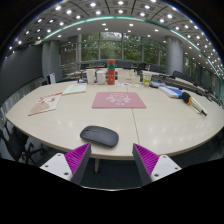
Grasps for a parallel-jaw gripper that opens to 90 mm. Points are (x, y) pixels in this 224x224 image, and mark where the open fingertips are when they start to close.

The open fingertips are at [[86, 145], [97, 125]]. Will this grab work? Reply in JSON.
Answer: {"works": true}

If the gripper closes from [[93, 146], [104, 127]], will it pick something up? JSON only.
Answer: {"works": true}

